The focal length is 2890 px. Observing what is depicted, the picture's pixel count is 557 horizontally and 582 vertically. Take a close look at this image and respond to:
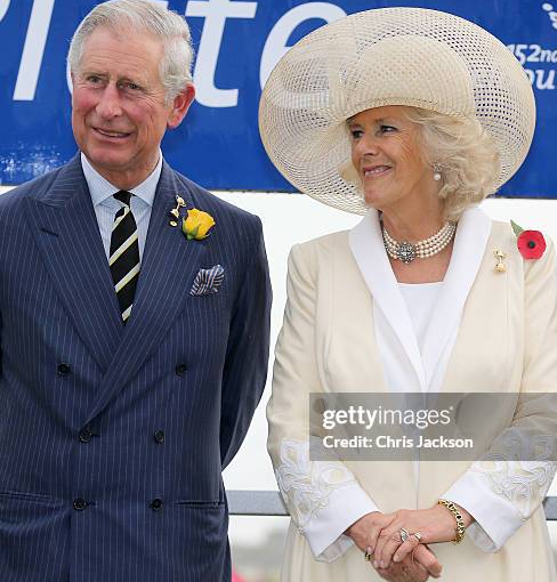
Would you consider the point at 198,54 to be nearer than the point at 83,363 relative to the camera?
No

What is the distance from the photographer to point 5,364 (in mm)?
6870

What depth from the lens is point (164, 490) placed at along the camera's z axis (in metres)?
6.62

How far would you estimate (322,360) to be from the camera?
22.1 feet

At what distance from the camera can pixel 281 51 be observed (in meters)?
9.07

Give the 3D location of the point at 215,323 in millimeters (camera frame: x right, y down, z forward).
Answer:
(-151, 78, 6901)

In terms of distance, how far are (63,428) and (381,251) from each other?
2.99 feet

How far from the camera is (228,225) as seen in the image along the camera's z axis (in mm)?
7231

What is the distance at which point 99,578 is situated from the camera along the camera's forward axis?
6474 mm

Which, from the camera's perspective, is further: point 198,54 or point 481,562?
point 198,54

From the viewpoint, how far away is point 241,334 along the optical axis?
7.30m

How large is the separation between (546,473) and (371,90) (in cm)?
101

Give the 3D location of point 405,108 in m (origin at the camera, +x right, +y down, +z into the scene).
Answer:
(0.30, -0.43, 6.87)

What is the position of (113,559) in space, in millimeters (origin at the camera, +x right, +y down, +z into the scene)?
(-370, 603, 6486)

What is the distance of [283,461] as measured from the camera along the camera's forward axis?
667cm

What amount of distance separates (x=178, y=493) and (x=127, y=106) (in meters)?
0.94

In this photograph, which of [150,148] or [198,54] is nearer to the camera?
[150,148]

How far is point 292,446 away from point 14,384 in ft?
2.22

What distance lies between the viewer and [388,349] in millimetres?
6696

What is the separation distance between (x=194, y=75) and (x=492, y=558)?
116 inches

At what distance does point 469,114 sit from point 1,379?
1.31m
